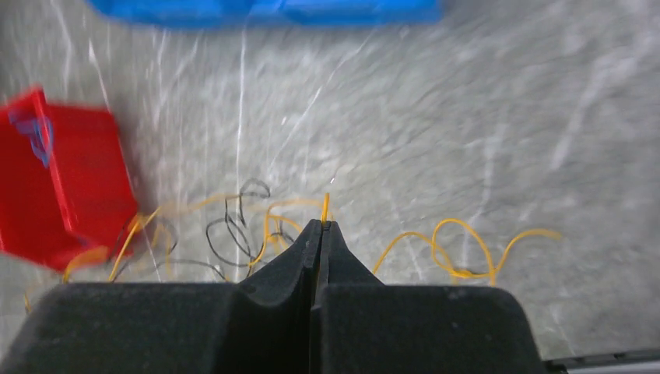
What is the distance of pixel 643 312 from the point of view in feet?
0.77

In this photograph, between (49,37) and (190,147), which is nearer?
(190,147)

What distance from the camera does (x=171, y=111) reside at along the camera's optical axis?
36.2 cm

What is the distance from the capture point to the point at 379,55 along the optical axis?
0.28 meters

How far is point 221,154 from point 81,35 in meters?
0.25

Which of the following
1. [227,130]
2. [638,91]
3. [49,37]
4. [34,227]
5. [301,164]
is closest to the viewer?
[638,91]

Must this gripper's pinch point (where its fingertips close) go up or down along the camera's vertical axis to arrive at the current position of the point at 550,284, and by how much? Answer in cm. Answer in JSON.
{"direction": "down", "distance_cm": 5.6}

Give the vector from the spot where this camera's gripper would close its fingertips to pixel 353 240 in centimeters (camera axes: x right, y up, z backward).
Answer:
(2.2, -3.0, -15.3)

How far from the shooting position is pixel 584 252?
243 mm

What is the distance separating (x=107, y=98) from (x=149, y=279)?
0.22 m

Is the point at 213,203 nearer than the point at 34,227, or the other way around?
the point at 213,203

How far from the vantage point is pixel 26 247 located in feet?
1.20

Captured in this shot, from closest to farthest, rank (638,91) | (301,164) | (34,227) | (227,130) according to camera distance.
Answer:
(638,91)
(301,164)
(227,130)
(34,227)

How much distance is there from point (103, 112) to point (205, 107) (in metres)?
0.13

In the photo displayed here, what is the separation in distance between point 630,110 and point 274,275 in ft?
0.89

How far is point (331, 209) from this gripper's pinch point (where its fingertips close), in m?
0.16

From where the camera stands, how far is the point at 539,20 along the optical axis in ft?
0.80

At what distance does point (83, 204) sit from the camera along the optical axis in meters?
0.33

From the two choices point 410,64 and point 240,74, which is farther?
point 240,74

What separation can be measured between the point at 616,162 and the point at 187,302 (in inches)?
11.48

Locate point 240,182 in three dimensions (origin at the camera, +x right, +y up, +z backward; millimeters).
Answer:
(-96, 3, -339)

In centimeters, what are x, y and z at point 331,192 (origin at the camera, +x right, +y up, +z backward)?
(-0.4, -0.6, -30.6)

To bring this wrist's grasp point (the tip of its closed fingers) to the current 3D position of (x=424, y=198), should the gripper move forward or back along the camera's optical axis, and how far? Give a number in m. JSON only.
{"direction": "forward", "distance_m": 0.129}

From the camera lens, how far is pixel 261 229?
33.4 centimetres

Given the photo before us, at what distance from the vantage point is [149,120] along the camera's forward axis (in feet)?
1.23

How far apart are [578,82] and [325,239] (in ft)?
0.76

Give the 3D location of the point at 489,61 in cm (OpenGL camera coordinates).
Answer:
(11.7, 9.4, -25.5)
